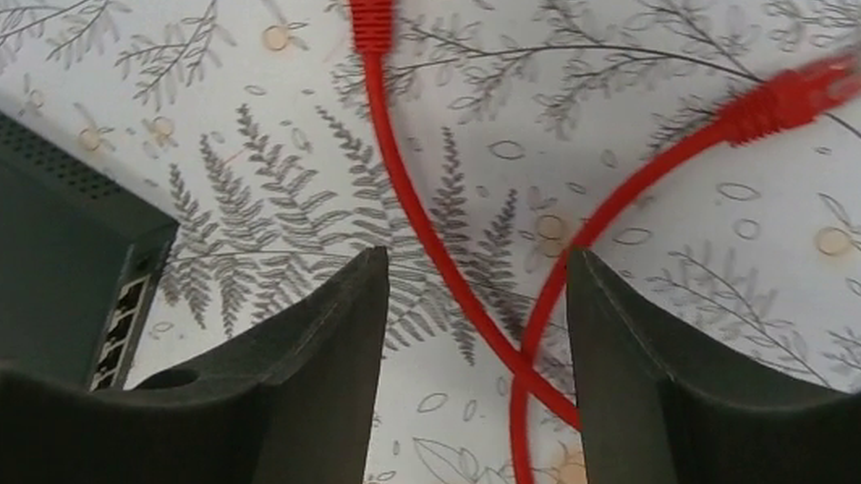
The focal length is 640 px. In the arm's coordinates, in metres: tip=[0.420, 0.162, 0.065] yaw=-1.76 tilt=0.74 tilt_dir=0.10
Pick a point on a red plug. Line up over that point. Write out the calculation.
Red plug: pixel (797, 96)
Going straight down, the gripper lands at: (519, 216)
Offset right in the image ≈ 0.073 m
Offset up in the image ≈ 0.038 m
Image right, in the arm's axes = (cos(yaw), sin(yaw)) = (cos(-1.76), sin(-1.76)) = (-0.188, -0.982)
Image up, in the arm's axes = (-sin(yaw), cos(yaw)) = (0.982, -0.188)
Move = offset right × image right + offset up × image up = 0.073 × (-0.188, -0.982) + 0.038 × (0.982, -0.188) = (0.024, -0.079) m
Target = tip + move = (0.420, 0.162) + (0.024, -0.079) = (0.444, 0.083) m
Distance to move = √(0.024² + (-0.079)²) = 0.083 m
Lined up already (within 0.02 m)? 0.083 ≥ 0.02, so no
